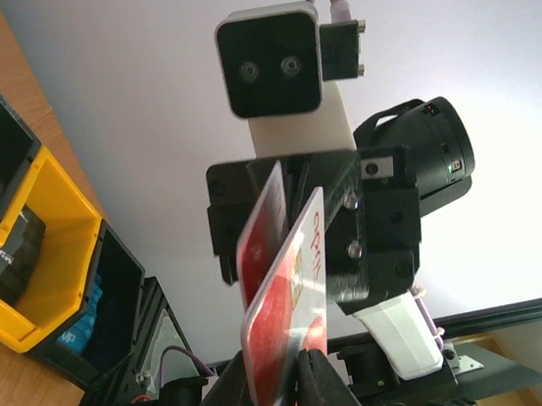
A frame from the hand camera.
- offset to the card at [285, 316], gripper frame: right by 0 cm, up by 2 cm, back by 0 cm
